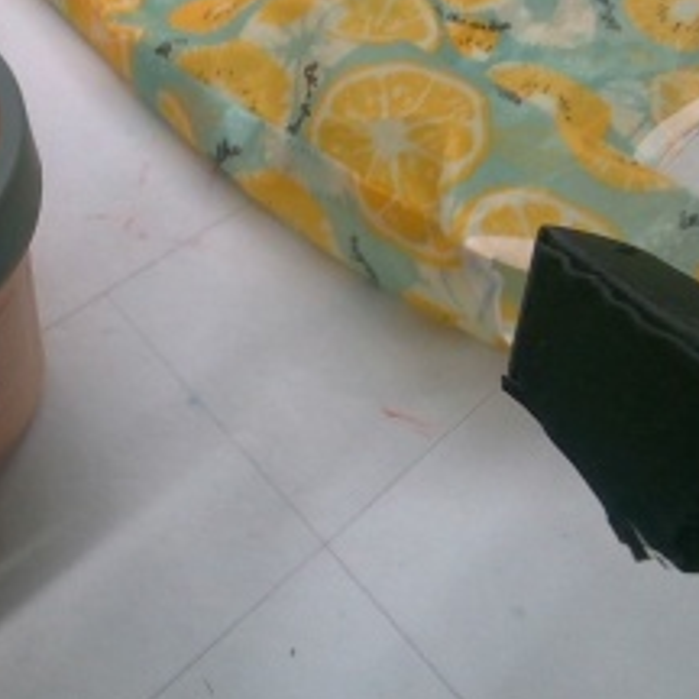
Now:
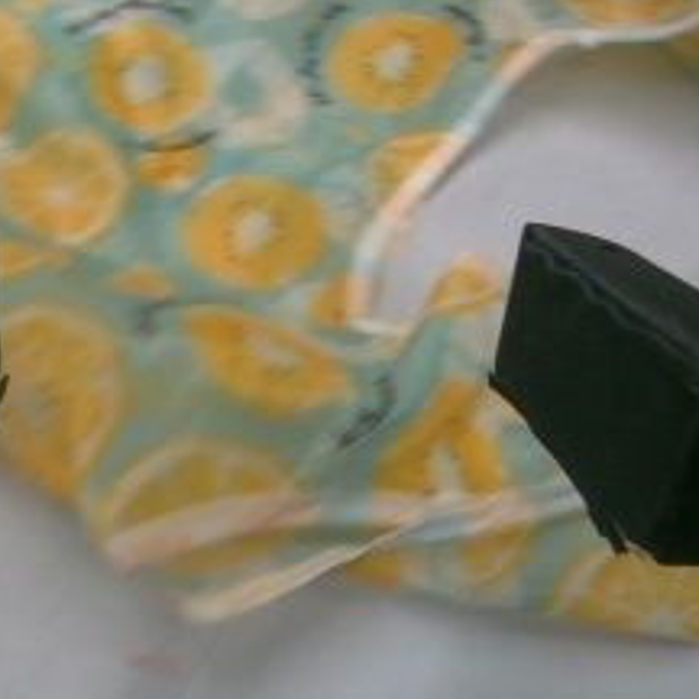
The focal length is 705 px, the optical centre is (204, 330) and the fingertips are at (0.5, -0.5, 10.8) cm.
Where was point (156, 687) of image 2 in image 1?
[410, 437]
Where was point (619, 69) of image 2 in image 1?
out of view
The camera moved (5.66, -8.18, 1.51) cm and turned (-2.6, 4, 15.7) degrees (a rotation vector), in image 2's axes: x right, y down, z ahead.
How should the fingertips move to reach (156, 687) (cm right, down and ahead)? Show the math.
Match in image 1: (410, 437)
Lens distortion: small
Corrected for the turn = (410, 437) rotated by (2.6, -4, -15.7) degrees = (374, 352)
Disparity in y = 352 - 687 = -335 px
Pixels from centre = 352 - 330 = 22 px
Depth = (focal length * move down - pixels from centre * move ahead) / disparity = (705 * (-8.18) - 22 * 1.51) / (-335) = (-5766.9 - 33.22) / (-335) = -5800.12 / (-335) = 17.3 cm
Right of the camera = (x - centre x) * depth / focal length = (156 - 204) * 17.3 / 705 = -1.2 cm
Down from the camera = (y - centre y) * depth / focal length = (687 - 330) * 17.3 / 705 = 8.8 cm
From the fingertips = (right, down, depth) - fingertips = (-1.2, 8.8, 17.3) - (0.5, -0.5, 10.8) = (-1.7, 9.3, 6.5) cm
Between the fingers? no
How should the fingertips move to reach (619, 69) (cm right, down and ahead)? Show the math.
Match in image 1: out of view, so can't triangulate
Depth ≈ 26.0 cm
Right of the camera ≈ 15.5 cm
Down from the camera ≈ -9.7 cm
From the fingertips = (right, down, depth) - fingertips = (15.5, -9.7, 26.0) - (0.5, -0.5, 10.8) = (15.0, -9.2, 15.2) cm
Between the fingers? no
